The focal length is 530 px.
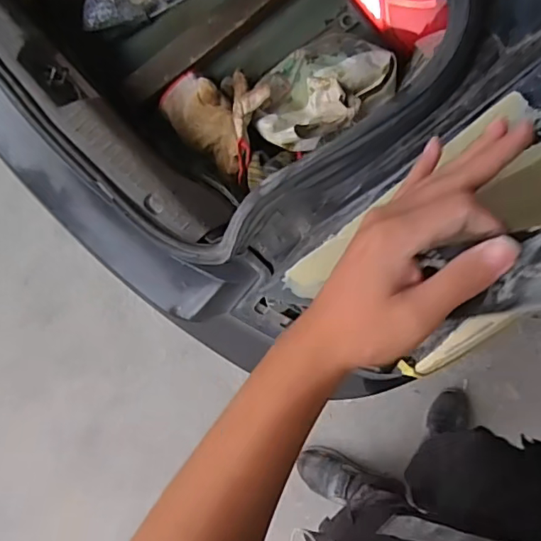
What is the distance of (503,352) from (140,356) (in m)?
0.920

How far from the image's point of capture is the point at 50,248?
1.479 m

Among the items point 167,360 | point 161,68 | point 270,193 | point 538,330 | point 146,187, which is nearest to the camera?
point 270,193

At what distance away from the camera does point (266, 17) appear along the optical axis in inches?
38.49

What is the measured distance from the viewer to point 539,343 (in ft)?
4.154

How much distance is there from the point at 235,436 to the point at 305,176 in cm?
22.4

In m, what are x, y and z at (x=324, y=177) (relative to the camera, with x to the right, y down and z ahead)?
(0.045, -0.079, 0.448)

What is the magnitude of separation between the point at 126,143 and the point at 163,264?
199 millimetres

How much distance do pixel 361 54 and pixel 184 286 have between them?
1.467 ft

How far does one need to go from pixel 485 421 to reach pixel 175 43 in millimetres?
1075

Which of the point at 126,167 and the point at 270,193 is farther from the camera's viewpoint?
the point at 126,167

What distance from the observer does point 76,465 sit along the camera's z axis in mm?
1434

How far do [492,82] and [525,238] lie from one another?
0.685 feet

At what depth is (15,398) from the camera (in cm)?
148.5

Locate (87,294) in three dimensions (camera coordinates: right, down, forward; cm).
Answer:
(-50.0, 6.7, 145.6)

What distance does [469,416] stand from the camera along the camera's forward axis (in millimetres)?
1259

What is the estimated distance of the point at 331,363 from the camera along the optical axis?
0.306m

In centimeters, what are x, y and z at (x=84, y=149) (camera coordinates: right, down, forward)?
(-29.9, -19.4, 85.3)

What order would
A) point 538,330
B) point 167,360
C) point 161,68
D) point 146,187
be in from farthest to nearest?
point 167,360
point 538,330
point 161,68
point 146,187

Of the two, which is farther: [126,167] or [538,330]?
[538,330]

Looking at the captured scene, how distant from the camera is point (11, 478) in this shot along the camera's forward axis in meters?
1.463

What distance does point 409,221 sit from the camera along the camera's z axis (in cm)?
28.4

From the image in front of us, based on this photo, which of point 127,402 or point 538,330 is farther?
point 127,402
